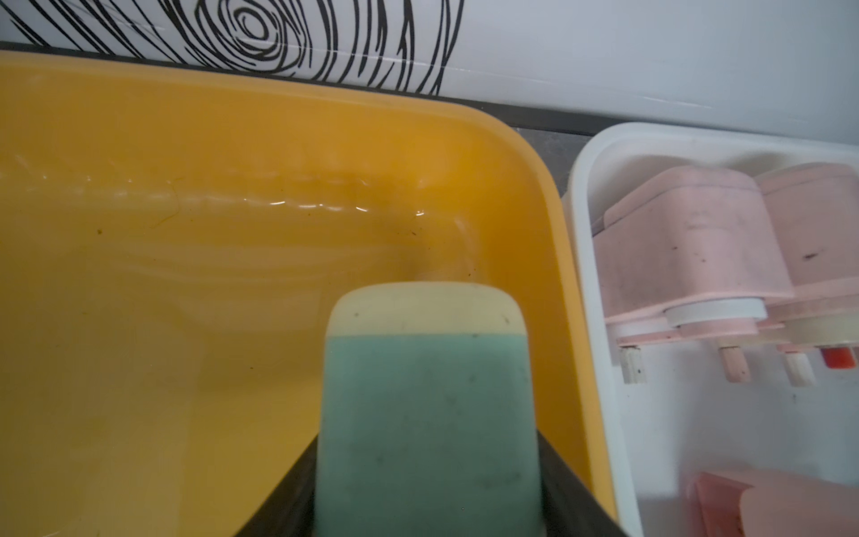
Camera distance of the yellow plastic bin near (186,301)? About 16.4 cm from the camera.
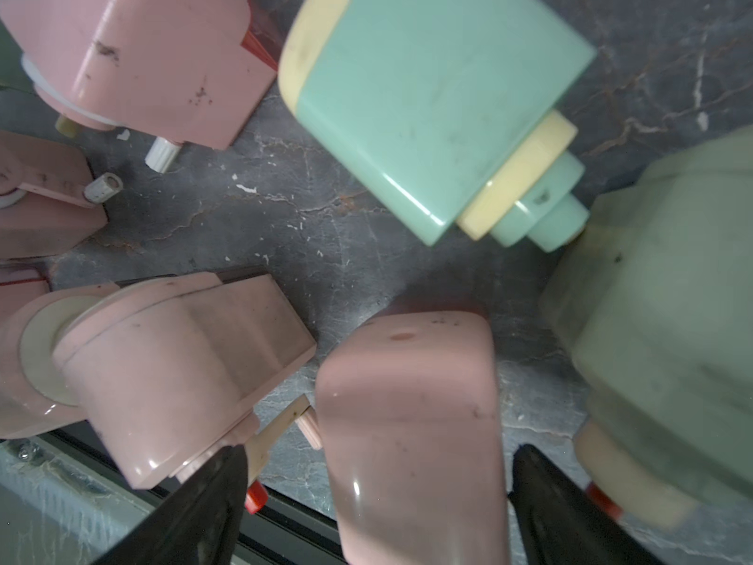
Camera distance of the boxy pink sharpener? About 8.3 cm from the camera.
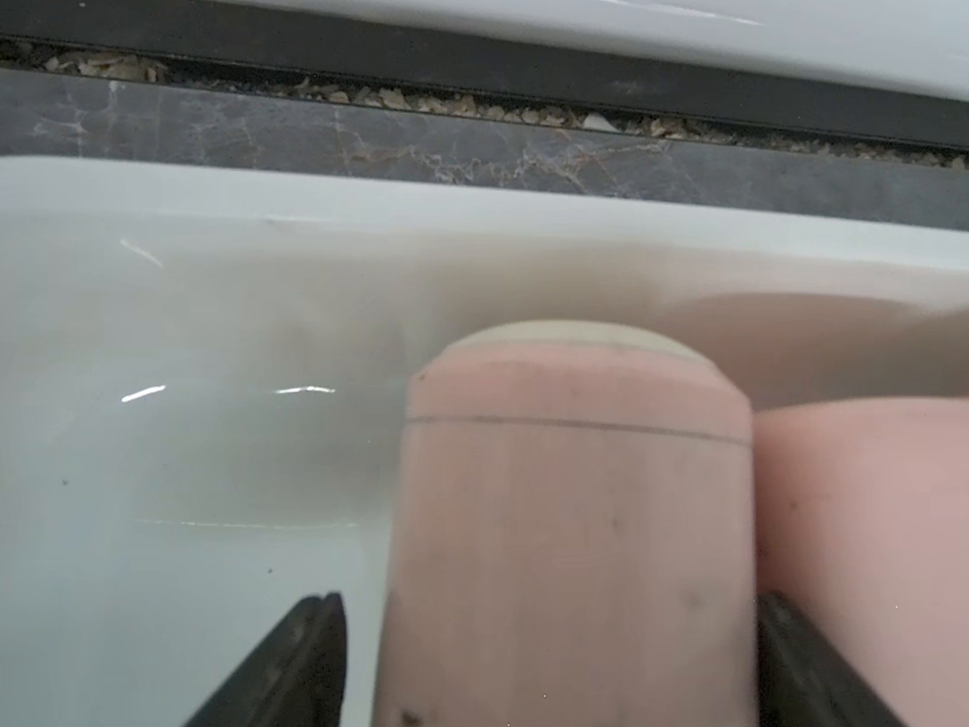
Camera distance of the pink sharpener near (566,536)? About 7.3 cm from the camera.
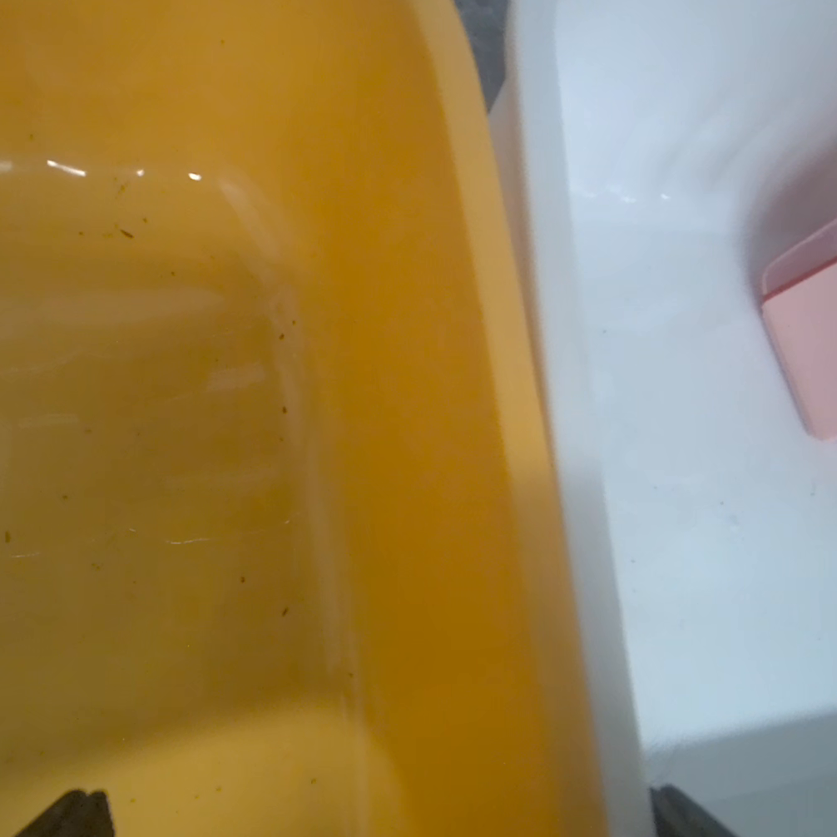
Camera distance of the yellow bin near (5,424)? About 12.4 cm from the camera.
